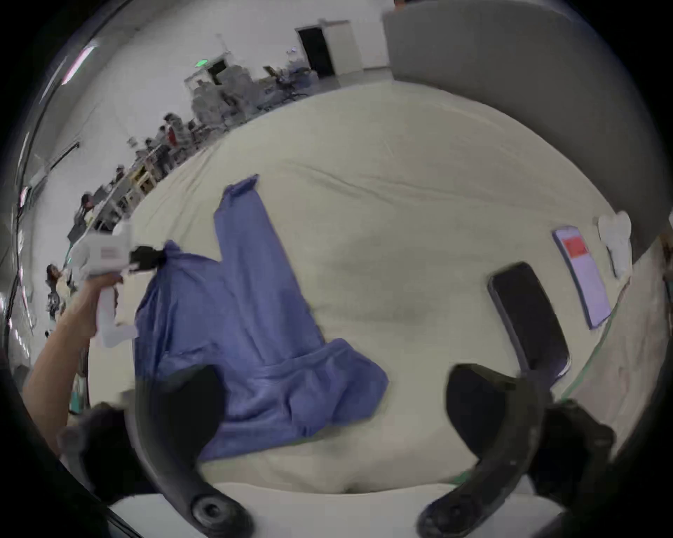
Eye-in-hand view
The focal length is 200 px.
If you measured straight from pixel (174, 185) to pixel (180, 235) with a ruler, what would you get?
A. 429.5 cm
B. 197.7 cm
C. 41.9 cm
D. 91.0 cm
C
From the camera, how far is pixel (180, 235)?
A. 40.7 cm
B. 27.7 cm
A
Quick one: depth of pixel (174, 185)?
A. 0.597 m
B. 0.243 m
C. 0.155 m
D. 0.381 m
A
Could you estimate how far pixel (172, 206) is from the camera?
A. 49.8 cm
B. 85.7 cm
A
